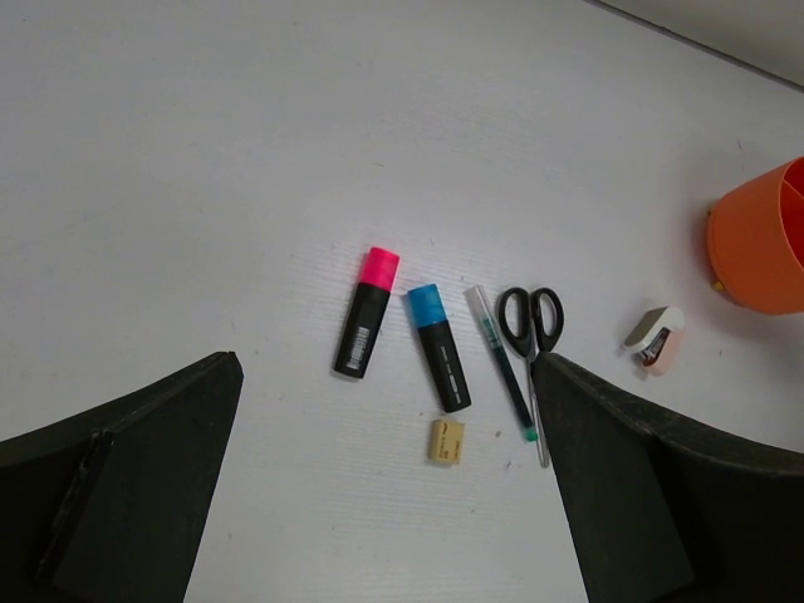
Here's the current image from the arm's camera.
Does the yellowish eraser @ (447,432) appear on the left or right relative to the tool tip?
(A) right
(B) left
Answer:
A
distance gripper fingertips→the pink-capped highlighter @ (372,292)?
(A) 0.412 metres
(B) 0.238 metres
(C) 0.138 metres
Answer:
B
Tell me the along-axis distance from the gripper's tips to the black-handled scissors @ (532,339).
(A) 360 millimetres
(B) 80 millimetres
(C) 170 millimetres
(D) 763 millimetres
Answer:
C
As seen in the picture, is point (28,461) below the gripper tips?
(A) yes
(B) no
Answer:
A
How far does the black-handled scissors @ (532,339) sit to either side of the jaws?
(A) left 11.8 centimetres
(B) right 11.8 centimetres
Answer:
B
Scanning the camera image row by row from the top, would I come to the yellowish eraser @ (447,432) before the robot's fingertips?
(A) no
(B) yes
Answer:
A
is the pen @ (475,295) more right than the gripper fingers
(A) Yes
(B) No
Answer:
A
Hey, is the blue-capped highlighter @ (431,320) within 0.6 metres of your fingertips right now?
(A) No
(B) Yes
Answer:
B
